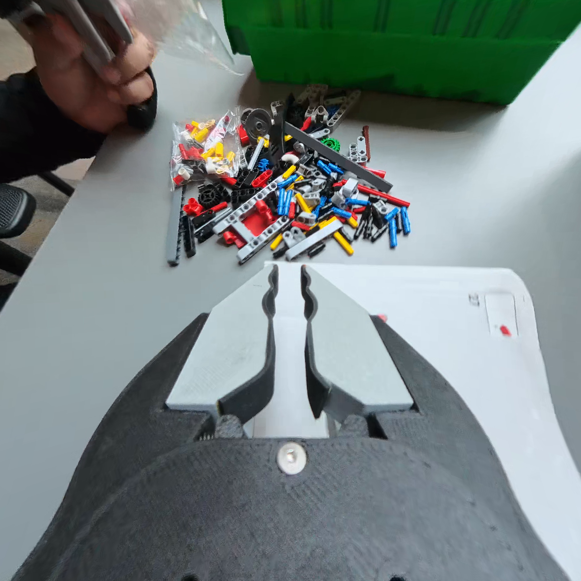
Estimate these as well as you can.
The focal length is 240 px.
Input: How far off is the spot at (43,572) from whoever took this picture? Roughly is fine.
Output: 4 centimeters
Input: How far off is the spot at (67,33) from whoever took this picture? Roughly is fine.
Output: 19 centimeters
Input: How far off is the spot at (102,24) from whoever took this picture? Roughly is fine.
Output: 21 centimeters
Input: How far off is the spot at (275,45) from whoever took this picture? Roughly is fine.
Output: 24 centimeters
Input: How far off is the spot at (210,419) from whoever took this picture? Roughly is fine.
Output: 6 centimeters
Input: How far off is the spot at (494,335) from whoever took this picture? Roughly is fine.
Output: 17 centimeters
